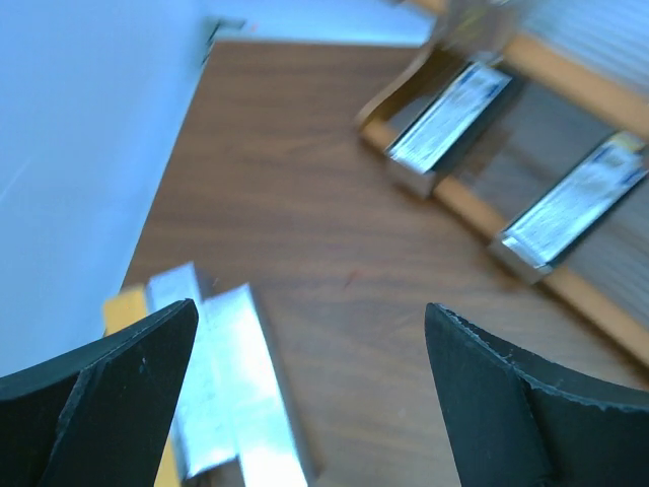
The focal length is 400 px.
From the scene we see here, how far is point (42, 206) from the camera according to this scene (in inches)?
13.44

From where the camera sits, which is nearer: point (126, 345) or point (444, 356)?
point (126, 345)

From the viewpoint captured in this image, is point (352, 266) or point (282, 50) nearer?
point (352, 266)

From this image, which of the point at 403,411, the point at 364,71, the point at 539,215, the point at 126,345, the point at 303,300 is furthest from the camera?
the point at 364,71

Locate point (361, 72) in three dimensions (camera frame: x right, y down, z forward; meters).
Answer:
(0.036, -0.205, 0.463)

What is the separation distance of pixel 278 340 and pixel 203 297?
0.257 feet

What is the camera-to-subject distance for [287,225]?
1.332ft

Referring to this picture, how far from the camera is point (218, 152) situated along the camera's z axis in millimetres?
450

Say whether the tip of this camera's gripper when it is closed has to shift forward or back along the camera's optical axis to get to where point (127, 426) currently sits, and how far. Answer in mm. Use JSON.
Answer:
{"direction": "back", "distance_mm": 51}

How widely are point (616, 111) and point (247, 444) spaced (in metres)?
0.34

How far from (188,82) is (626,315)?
53.8 cm

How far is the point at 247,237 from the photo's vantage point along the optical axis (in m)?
0.41

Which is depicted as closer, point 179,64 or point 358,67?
point 358,67

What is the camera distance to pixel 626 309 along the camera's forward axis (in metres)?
0.33

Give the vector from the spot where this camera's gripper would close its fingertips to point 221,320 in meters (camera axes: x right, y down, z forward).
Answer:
(-0.086, 0.039, 0.192)

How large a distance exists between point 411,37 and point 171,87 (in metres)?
0.30

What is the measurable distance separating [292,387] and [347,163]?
0.756 ft

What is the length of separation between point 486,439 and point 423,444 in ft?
0.85

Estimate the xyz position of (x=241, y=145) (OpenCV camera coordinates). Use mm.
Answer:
(-102, -115, 449)

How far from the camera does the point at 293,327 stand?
1.208 feet

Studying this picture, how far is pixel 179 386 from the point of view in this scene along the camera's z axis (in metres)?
0.13

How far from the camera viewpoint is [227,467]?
0.33 m

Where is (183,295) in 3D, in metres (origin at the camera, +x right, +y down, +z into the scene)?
(-0.132, 0.044, 0.352)

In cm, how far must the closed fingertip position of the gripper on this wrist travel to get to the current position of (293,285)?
23.6

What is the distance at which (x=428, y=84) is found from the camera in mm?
416

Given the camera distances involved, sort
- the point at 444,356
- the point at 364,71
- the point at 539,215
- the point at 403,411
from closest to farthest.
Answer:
the point at 444,356
the point at 539,215
the point at 403,411
the point at 364,71

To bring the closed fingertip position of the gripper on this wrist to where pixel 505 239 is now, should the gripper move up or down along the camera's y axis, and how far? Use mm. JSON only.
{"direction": "up", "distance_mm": 30}
